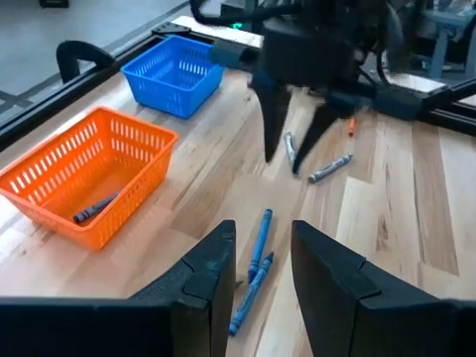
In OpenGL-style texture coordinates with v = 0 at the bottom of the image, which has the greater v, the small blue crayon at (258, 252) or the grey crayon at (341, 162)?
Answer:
the grey crayon
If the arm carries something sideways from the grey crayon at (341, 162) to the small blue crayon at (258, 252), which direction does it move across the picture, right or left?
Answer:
left
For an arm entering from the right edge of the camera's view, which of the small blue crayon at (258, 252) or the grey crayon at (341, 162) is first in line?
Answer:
the grey crayon
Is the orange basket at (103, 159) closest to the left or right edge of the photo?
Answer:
left
